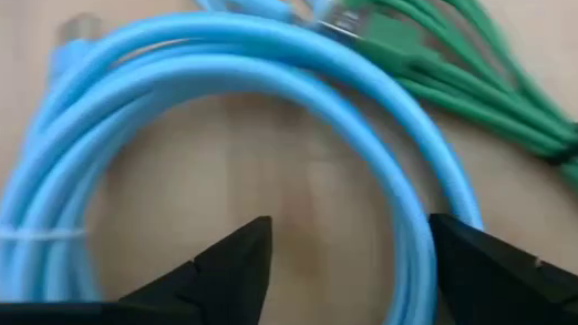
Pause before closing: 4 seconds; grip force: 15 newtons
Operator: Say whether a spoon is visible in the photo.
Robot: No, there isn't one.
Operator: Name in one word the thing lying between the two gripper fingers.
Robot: Cable
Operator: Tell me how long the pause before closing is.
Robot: The pause before closing is 4 seconds.
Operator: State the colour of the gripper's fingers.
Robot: Black
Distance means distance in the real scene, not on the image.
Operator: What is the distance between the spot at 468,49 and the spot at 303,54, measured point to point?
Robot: About 5 cm
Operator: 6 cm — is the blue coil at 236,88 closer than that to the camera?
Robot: No
